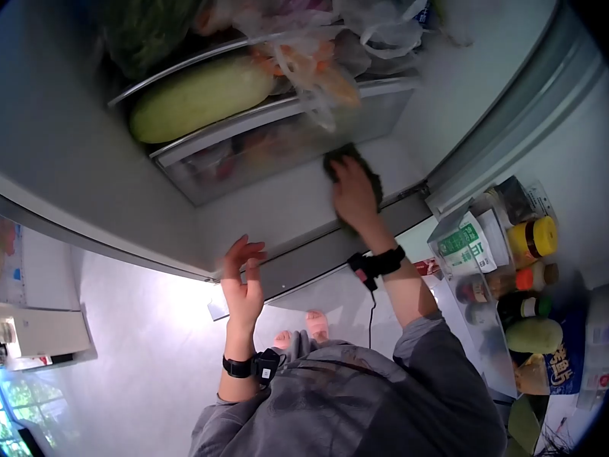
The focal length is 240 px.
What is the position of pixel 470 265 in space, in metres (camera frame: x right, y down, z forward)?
(0.266, 0.057, 0.303)

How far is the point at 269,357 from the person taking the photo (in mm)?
332

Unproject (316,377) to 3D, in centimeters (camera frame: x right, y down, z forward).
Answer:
(2.3, 24.0, 32.3)

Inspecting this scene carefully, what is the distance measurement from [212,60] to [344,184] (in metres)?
0.287

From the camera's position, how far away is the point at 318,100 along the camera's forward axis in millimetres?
253

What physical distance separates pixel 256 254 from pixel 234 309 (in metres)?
0.088

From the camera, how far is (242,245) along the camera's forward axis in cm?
31.4

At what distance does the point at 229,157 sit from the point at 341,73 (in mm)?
239

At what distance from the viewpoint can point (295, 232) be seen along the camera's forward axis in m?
0.432

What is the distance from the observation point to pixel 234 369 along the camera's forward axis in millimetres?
318

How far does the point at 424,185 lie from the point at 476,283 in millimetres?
271

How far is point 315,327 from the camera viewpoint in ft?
3.855

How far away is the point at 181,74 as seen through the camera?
0.179m

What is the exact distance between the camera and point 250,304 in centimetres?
31.2

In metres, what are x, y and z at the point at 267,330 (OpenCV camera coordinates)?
(-0.195, 0.563, 1.203)

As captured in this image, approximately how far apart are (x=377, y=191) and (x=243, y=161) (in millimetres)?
256

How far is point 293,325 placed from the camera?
1241mm
